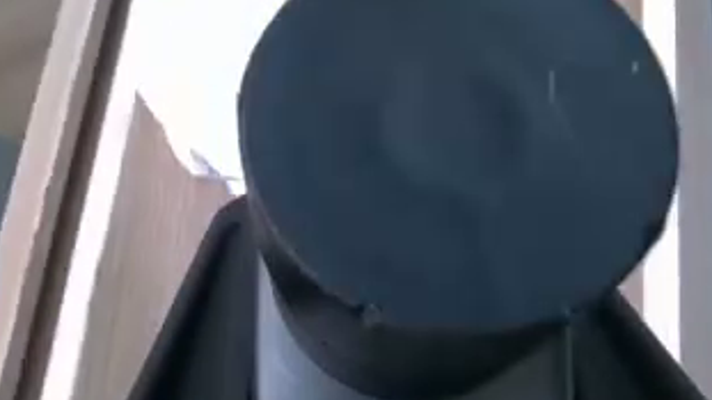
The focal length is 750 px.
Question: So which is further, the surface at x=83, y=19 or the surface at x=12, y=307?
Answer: The surface at x=83, y=19.

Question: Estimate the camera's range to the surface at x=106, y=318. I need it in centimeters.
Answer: 44.2 cm.

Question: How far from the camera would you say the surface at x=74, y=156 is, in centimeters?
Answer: 53.0 cm.

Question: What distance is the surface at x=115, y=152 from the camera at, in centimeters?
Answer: 46.5 cm.

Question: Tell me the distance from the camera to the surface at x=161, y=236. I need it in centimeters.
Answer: 48.9 cm.

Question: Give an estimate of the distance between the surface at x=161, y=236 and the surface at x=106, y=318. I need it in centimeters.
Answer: 7.1 cm.

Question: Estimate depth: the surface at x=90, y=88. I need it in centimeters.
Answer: 55.7 cm.

